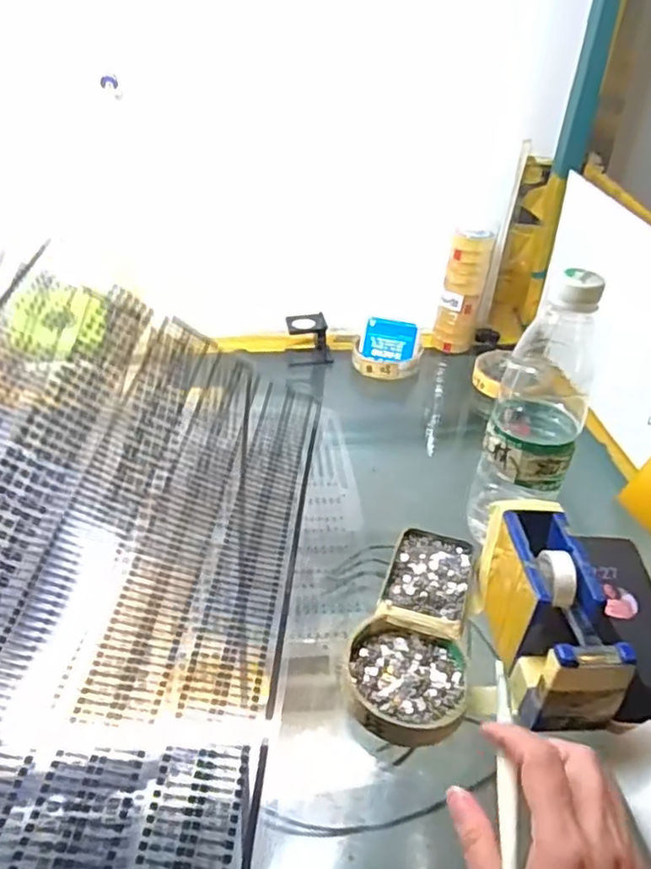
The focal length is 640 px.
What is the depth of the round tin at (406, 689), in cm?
40.5
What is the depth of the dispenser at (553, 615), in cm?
41.3
